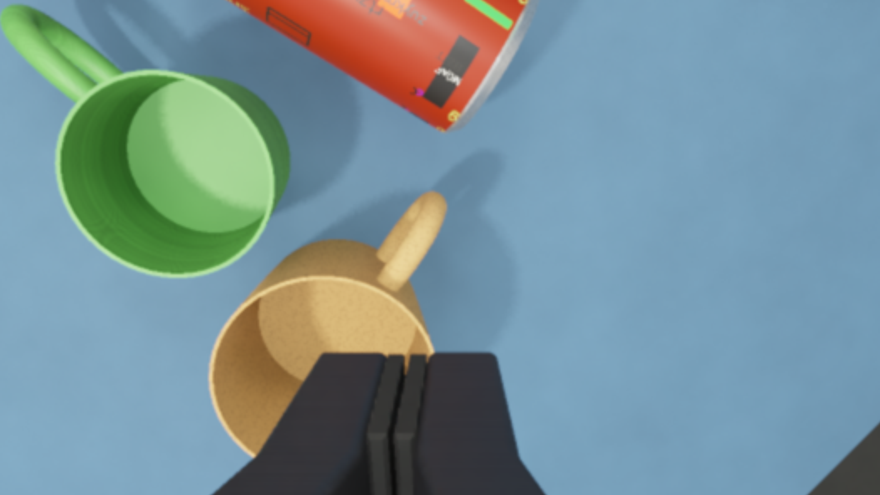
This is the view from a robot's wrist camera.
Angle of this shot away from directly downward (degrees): 15 deg
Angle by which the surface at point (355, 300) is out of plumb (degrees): 90 deg
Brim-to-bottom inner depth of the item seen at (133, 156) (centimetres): 6 cm
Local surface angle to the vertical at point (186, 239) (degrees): 2 deg
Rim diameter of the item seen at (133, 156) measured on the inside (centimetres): 7 cm
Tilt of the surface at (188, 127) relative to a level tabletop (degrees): 0 deg
